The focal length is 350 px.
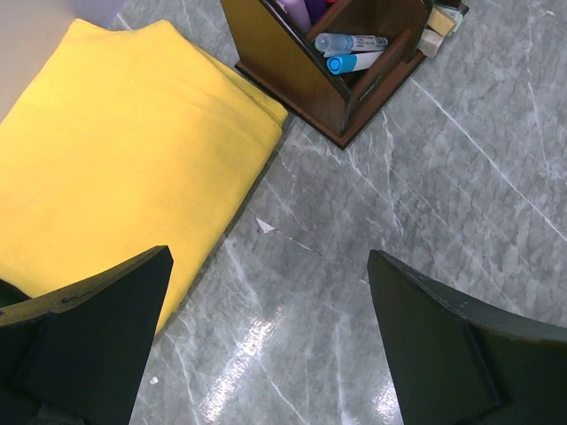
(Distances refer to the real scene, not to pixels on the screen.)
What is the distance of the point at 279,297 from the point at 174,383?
125 millimetres

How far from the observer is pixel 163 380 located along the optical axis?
0.320 metres

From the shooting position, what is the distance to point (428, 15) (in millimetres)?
280

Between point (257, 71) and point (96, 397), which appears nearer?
point (96, 397)

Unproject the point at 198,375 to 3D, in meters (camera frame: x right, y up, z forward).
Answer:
(-0.078, -0.149, 0.318)

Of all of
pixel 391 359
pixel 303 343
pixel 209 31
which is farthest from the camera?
pixel 209 31

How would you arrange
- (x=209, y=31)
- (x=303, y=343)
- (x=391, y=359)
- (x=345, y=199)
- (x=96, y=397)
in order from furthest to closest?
1. (x=209, y=31)
2. (x=345, y=199)
3. (x=303, y=343)
4. (x=391, y=359)
5. (x=96, y=397)

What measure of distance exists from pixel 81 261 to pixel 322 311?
0.739ft

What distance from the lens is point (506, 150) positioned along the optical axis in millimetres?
331

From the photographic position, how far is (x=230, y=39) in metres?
0.383

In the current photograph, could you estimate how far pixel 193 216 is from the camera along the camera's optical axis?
319mm

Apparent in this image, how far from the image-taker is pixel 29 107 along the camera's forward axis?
0.354m

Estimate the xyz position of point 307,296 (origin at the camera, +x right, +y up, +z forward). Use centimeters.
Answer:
(2.4, -7.6, 32.3)

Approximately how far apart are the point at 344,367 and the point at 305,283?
81 millimetres

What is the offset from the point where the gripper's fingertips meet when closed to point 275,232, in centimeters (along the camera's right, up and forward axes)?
(0.0, 0.1, 18.8)

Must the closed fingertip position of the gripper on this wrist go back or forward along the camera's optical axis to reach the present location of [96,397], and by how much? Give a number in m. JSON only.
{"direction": "back", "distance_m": 0.058}

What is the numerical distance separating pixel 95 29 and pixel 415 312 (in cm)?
41.4

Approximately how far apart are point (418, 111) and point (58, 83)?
370 mm

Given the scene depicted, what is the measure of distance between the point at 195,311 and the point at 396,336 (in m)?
0.254

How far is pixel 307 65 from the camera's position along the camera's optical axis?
258 millimetres

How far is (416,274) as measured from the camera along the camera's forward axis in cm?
11.2

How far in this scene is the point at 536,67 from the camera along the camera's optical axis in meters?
0.344

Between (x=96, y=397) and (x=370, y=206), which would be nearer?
(x=96, y=397)

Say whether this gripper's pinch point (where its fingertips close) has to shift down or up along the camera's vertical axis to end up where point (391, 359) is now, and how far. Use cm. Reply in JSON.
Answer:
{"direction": "down", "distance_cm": 3.2}

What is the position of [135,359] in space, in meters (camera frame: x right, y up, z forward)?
(-0.049, -0.049, 0.116)

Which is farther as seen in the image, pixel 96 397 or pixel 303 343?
pixel 303 343

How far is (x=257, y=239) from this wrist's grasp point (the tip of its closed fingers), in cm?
18.9
